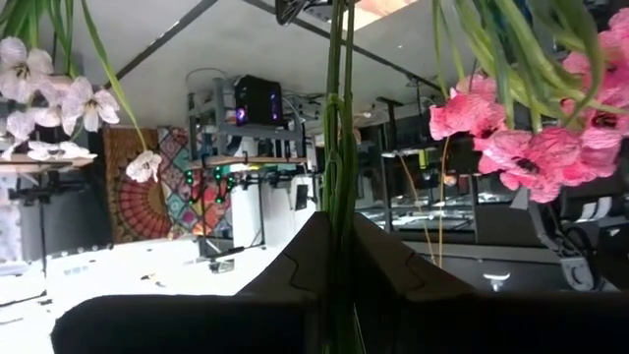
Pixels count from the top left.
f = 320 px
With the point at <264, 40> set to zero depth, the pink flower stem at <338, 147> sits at -7.7 ft.
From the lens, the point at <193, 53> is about 8.4 ft away.
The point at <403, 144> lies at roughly 14.6 ft from the camera.
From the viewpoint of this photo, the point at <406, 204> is 15.4 ft away.
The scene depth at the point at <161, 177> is 15.2 ft.
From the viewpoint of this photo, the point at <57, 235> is 11.4 ft away.
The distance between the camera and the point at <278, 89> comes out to 11.0 ft.
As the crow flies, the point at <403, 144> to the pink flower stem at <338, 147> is 14.9 ft.
